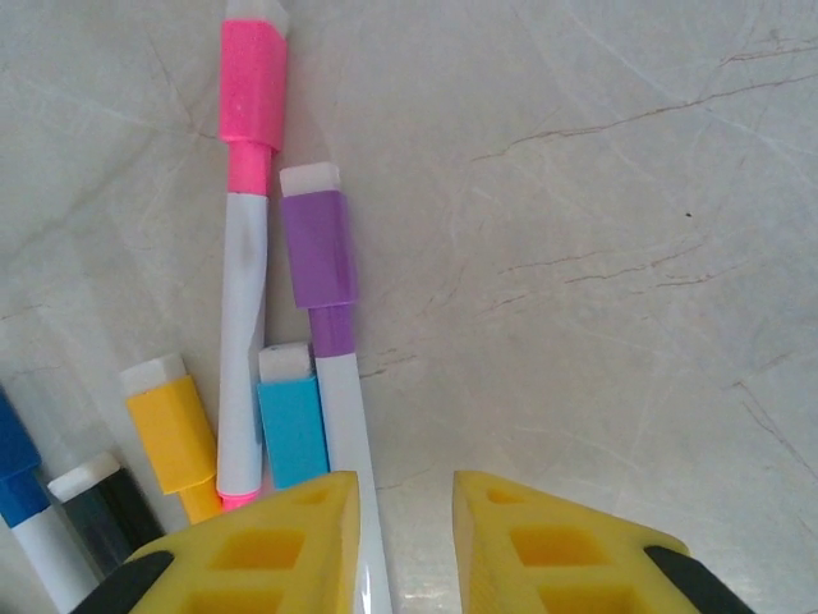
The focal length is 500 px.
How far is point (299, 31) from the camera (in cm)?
11.3
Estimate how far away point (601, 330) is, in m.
0.109
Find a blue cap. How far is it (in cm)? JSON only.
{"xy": [23, 499], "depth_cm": 11.9}
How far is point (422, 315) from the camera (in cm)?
11.4
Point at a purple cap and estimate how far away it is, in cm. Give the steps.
Pixel: (316, 218)
Endpoints: (312, 194), (334, 355)
Size in pixels = sqrt((334 - 312)**2 + (355 - 194)**2) = 162 px
Physical size ~ 3.4 cm
Depth = focal length * physical size / size in pixels = 500 * 3.4 / 162 = 10.5 cm
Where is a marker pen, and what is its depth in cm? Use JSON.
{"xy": [253, 28], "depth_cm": 10.4}
